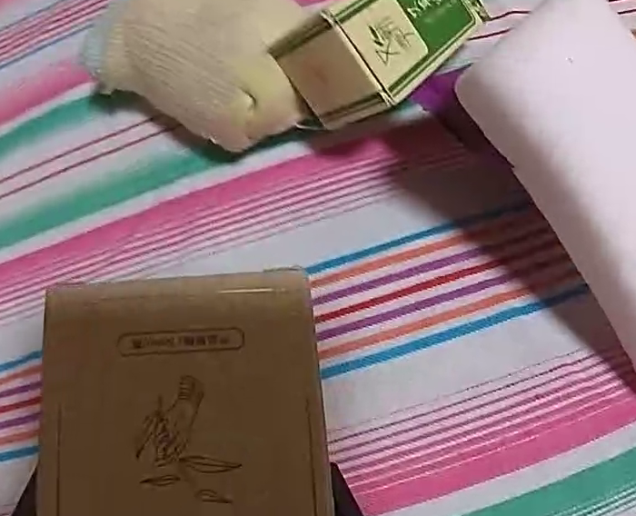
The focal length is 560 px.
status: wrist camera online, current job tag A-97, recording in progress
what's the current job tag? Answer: A-97
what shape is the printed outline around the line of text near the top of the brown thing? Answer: a long rounded rectangle
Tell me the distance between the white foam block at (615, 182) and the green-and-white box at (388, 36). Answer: 0.069 m.
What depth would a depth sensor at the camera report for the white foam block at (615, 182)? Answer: 0.116 m.
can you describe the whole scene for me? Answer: a few things are sitting on a cloth with colourful stripes. there's a brown item with a leafy drawing on it at the bottom, and a cream bundle beside a green and pale box at the top. a smooth white object with rounded edges comes in from the right, with a bit of purple showing next to it.
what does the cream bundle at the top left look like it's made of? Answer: it looks like knitted fabric.
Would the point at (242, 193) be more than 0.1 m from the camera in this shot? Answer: Yes.
